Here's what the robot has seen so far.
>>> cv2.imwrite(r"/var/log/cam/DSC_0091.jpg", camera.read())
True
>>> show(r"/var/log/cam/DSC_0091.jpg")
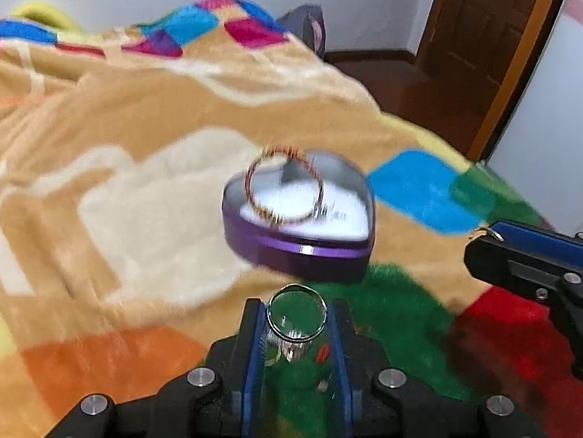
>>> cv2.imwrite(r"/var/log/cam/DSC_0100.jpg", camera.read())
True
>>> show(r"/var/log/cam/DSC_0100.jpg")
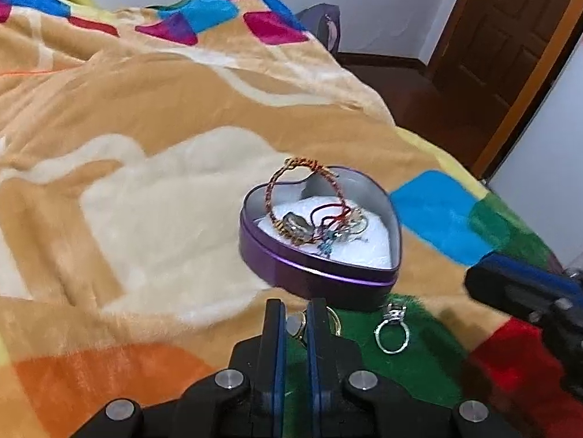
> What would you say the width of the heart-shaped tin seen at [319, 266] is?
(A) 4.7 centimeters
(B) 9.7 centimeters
(B) 9.7 centimeters
